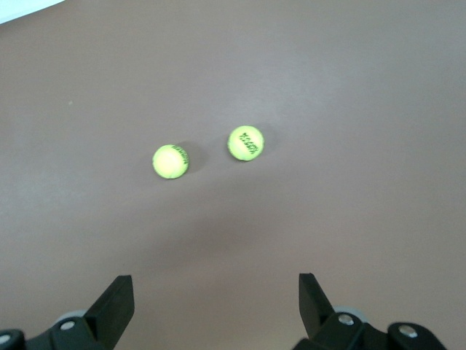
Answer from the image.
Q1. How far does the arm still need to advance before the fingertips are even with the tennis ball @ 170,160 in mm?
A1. roughly 385mm

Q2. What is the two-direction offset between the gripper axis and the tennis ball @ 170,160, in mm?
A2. 108mm left; 45mm up

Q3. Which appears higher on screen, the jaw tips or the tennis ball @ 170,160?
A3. the tennis ball @ 170,160

